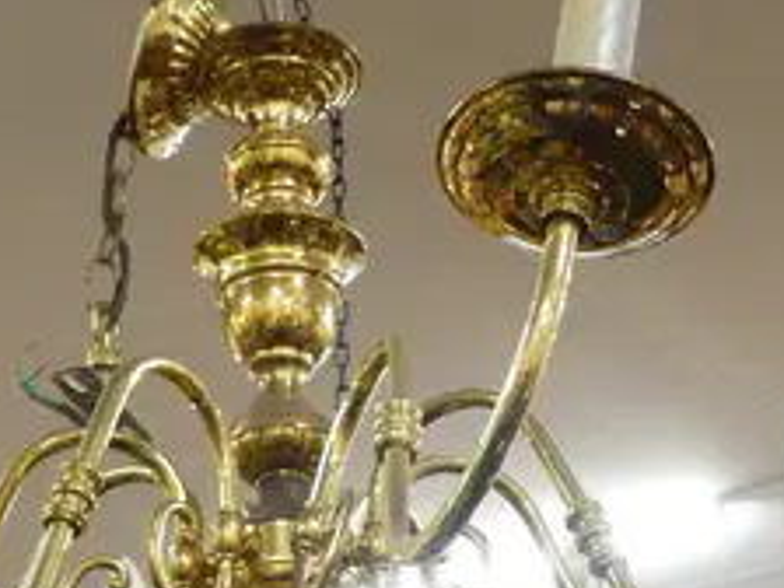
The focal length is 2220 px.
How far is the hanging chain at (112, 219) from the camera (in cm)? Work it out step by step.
Endpoints: (120, 111), (109, 364)
True size ~ 14.3 cm
Apparent size = sqrt((120 - 109)**2 + (364 - 111)**2) = 253 px
Distance = focal length * true size / apparent size = 2220 * 14.3 / 253 = 125.5 cm
